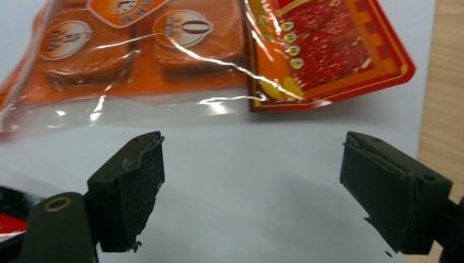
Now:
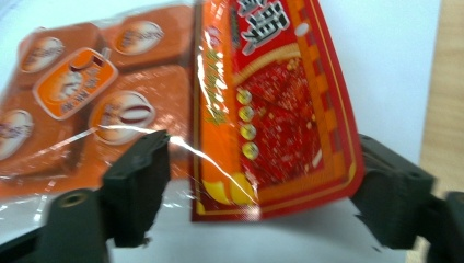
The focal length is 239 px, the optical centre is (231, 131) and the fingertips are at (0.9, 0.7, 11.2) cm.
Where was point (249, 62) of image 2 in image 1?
[291, 2]
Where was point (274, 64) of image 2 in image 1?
[316, 2]
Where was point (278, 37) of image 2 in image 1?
out of view
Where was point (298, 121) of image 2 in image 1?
[343, 40]
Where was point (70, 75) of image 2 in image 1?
out of view
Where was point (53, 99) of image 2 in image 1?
[110, 12]
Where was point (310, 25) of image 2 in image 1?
out of view
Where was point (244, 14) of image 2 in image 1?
out of view
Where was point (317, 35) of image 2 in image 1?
out of view
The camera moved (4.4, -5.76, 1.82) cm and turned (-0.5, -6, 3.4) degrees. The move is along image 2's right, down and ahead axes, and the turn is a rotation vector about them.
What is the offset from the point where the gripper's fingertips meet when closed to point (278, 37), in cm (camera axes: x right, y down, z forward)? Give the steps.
Same point in image 1: out of view, so can't triangulate
Depth by eye ≈ 13.4 cm
Right of the camera = (x - centre x) * depth / focal length = (278 - 231) * 13.4 / 239 = 2.6 cm
Down from the camera = (y - centre y) * depth / focal length = (37 - 131) * 13.4 / 239 = -5.3 cm
Offset = (right, down, depth) - fingertips = (2.6, -5.3, 13.4) - (0.9, 0.7, 11.2) = (1.7, -6.0, 2.2) cm
Between the fingers? no
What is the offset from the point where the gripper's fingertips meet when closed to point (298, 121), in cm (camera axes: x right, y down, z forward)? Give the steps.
Same point in image 1: (343, 40)
Lens distortion: small
Corrected for the turn = (343, 40) rotated by (0.5, 6, -3.4) degrees = (370, 25)
Shift in y = 25 - 121 = -96 px
Pixels from centre = 25 - 131 = -106 px
Depth = (focal length * move down - pixels from centre * move ahead) / shift = (239 * (-5.76) - (-106) * 1.82) / (-96) = (-1376.64 - (-192.92)) / (-96) = -1183.72 / (-96) = 12.3 cm
Right of the camera = (x - centre x) * depth / focal length = (298 - 231) * 12.3 / 239 = 3.4 cm
Down from the camera = (y - centre y) * depth / focal length = (121 - 131) * 12.3 / 239 = -0.5 cm
Offset = (right, down, depth) - fingertips = (3.4, -0.5, 12.3) - (0.9, 0.7, 11.2) = (2.5, -1.2, 1.1) cm
Between the fingers? maybe
